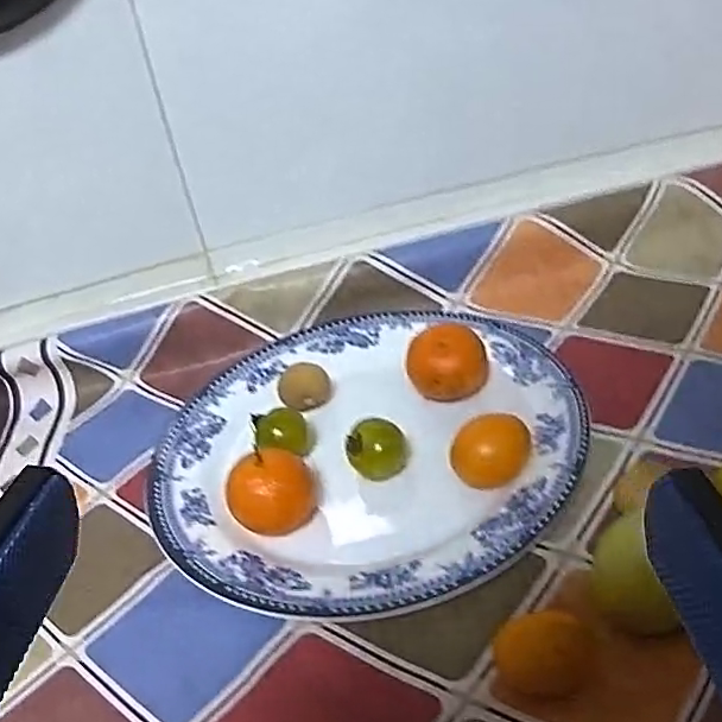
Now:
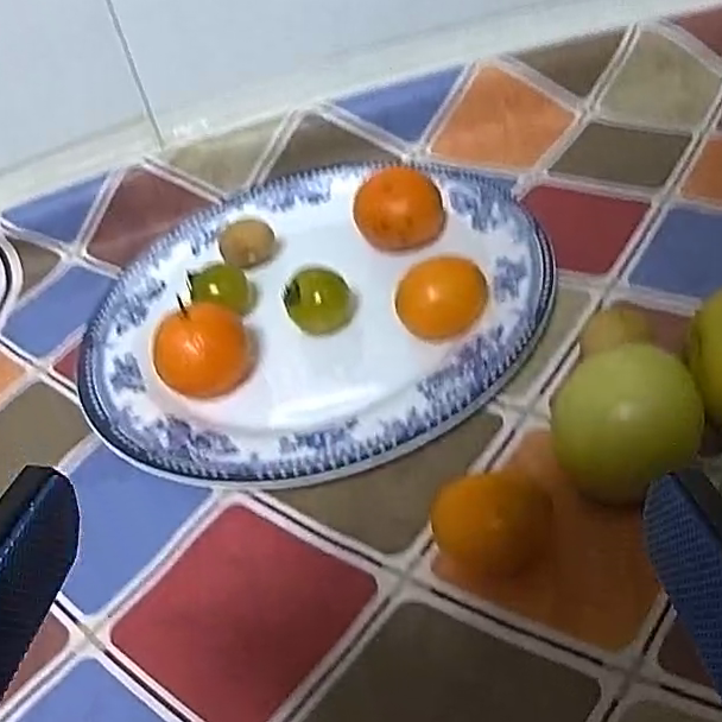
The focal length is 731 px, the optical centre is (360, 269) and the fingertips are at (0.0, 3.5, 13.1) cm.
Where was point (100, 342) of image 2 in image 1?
[167, 475]
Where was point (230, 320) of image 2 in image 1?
[298, 464]
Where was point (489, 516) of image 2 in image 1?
[538, 647]
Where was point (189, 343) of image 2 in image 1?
[262, 487]
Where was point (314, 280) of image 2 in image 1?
[374, 431]
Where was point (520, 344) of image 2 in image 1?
[562, 496]
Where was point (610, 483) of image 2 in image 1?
[641, 617]
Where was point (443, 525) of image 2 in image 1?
[498, 655]
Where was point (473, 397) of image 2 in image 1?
[522, 543]
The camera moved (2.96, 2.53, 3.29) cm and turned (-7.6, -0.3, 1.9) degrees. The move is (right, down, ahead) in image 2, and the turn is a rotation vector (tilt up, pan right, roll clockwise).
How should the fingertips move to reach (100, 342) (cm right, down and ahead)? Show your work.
In image 1: (167, 475)
Lens distortion: large, but it has little effect on this depth
With the camera's turn undone = (167, 475) rotated by (7.6, 0.3, -1.9) degrees = (182, 379)
Parallax in x = 182 - 100 = 82 px
Pixels from centre = 182 - 360 = -178 px
Depth = (focal length * move right - pixels from centre * move ahead) / parallax = (731 * 2.96 - (-178) * 3.29) / 82 = (2163.76 - (-585.62)) / 82 = 2749.38 / 82 = 33.5 cm
Right of the camera ≈ -12.5 cm
Down from the camera ≈ 3.5 cm
Offset = (right, down, depth) - fingertips = (-12.5, 3.5, 33.5) - (0.0, 3.5, 13.1) = (-12.5, 0.0, 20.4) cm
Is that point where the fingertips would close? no
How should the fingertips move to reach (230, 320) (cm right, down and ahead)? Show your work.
In image 1: (298, 464)
Lens distortion: small
With the camera's turn undone = (298, 464) rotated by (7.6, 0.3, -1.9) degrees = (308, 365)
Parallax in x = 308 - 230 = 78 px
Pixels from centre = 308 - 360 = -52 px
Depth = (focal length * move right - pixels from centre * move ahead) / parallax = (731 * 2.96 - (-52) * 3.29) / 78 = (2163.76 - (-171.08)) / 78 = 2334.84 / 78 = 29.9 cm
Right of the camera = (x - centre x) * depth / focal length = (230 - 360) * 29.9 / 731 = -5.3 cm
Down from the camera = (y - centre y) * depth / focal length = (320 - 269) * 29.9 / 731 = 2.1 cm
Offset = (right, down, depth) - fingertips = (-5.3, 2.1, 29.9) - (0.0, 3.5, 13.1) = (-5.3, -1.4, 16.8) cm
Is that point where the fingertips would close? no
